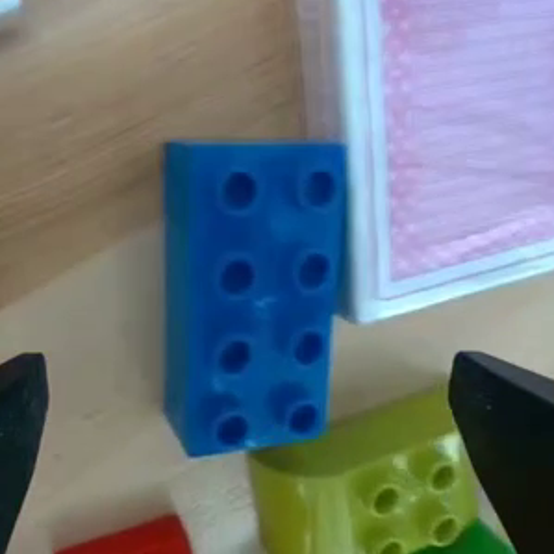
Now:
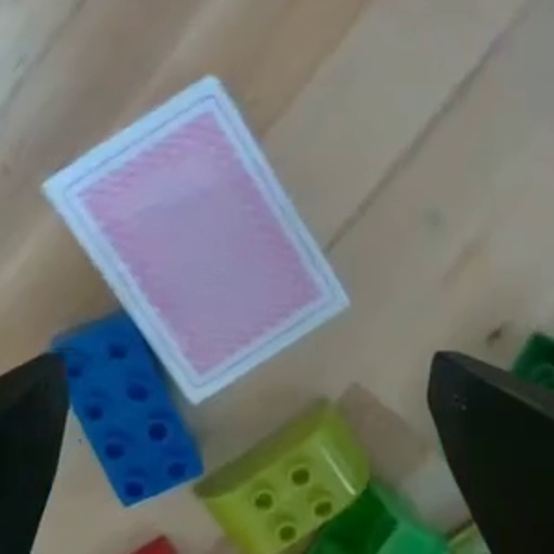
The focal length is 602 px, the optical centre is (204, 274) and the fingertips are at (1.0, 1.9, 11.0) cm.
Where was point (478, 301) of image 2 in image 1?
out of view
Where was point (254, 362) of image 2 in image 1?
[462, 290]
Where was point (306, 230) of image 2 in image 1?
out of view
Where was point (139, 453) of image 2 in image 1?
[267, 373]
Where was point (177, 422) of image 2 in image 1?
[329, 345]
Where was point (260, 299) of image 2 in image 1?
[507, 204]
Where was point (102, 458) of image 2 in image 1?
[206, 365]
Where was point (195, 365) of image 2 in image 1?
[393, 266]
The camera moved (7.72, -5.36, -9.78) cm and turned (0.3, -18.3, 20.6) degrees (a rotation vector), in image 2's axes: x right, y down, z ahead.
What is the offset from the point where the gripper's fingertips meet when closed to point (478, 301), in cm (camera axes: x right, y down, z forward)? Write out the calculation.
Same point in image 1: out of view, so can't triangulate
Depth by eye ≈ 23.2 cm
Right of the camera = (x - centre x) × depth / focal length = (478 - 204) × 23.2 / 602 = 10.6 cm
Down from the camera = (y - centre y) × depth / focal length = (301 - 274) × 23.2 / 602 = 1.0 cm
Offset = (right, down, depth) - fingertips = (10.6, 1.0, 23.2) - (1.0, 1.9, 11.0) = (9.6, -0.9, 12.2) cm
Between the fingers? no
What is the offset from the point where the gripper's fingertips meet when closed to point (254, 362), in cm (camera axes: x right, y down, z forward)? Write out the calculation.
Same point in image 1: (462, 290)
Lens distortion: small
Without the rotation = (462, 290) rotated by (-0.3, 18.3, -20.6) degrees = (718, 145)
Parallax in x = 718 - 254 = 464 px
Pixels from centre = 718 - 204 = 514 px
Depth = (focal length × move right - pixels from centre × move ahead) / parallax = (602 × 7.72 - 514 × (-9.78)) / 464 = (4647.44 - (-5026.92)) / 464 = 9674.36 / 464 = 20.8 cm
Right of the camera = (x - centre x) × depth / focal length = (254 - 204) × 20.8 / 602 = 1.7 cm
Down from the camera = (y - centre y) × depth / focal length = (362 - 274) × 20.8 / 602 = 3.0 cm
Offset = (right, down, depth) - fingertips = (1.7, 3.0, 20.8) - (1.0, 1.9, 11.0) = (0.7, 1.1, 9.8) cm
Between the fingers? no
